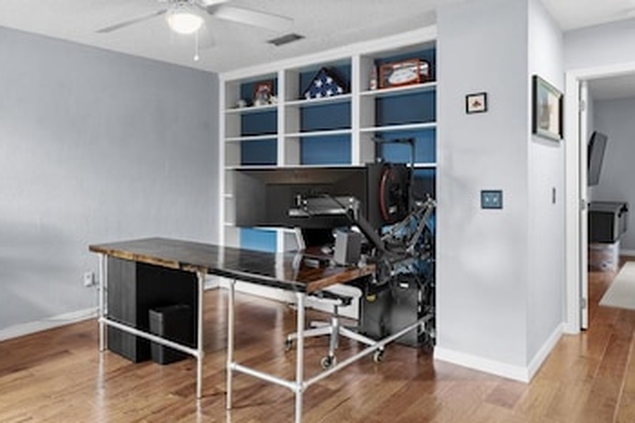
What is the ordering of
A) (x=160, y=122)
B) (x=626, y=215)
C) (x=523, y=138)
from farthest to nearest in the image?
1. (x=626, y=215)
2. (x=160, y=122)
3. (x=523, y=138)

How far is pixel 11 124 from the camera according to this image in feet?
12.0

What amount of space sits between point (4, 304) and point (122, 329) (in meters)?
1.13

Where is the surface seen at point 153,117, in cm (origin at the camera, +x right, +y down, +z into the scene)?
(-165, -95, 485)

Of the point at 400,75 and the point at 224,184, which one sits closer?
the point at 400,75

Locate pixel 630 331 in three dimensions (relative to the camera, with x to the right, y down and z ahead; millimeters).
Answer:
(2519, 970, 4890)

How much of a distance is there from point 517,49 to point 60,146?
3508 millimetres

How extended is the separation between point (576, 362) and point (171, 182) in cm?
368

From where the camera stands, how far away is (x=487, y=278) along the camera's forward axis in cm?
369

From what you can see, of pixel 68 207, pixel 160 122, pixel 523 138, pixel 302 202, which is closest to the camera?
pixel 302 202

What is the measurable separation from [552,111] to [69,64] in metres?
3.83

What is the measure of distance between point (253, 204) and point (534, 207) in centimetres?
187

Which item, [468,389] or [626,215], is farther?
[626,215]

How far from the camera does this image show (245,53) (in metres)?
4.82

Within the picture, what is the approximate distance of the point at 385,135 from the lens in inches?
194

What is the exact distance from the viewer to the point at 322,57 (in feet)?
16.1

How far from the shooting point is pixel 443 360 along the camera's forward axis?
151 inches

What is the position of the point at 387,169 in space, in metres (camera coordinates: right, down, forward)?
(0.39, -0.26, 3.19)

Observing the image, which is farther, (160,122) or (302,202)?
(160,122)

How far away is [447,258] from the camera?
383cm

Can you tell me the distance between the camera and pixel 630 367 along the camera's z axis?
3.96 m

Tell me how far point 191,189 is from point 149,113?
0.96 meters

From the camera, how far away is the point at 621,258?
8.90 metres
